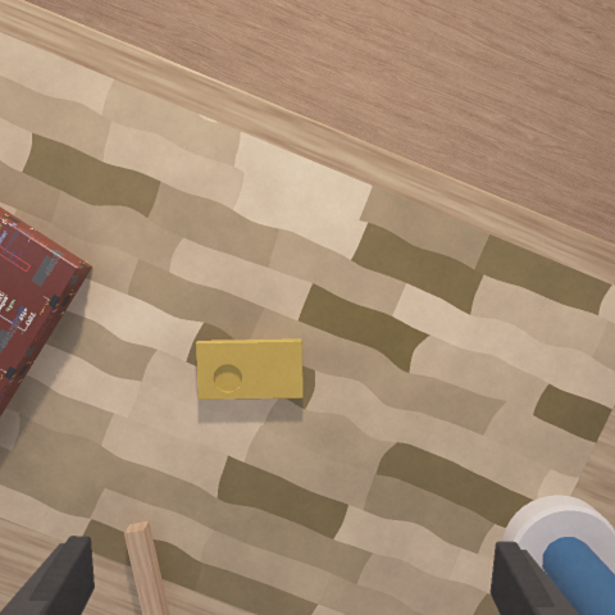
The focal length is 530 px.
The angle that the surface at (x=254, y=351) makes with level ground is 0°.
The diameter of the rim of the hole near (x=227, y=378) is 2 cm.
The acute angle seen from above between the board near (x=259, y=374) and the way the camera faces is 89°.
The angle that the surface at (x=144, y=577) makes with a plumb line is 90°.
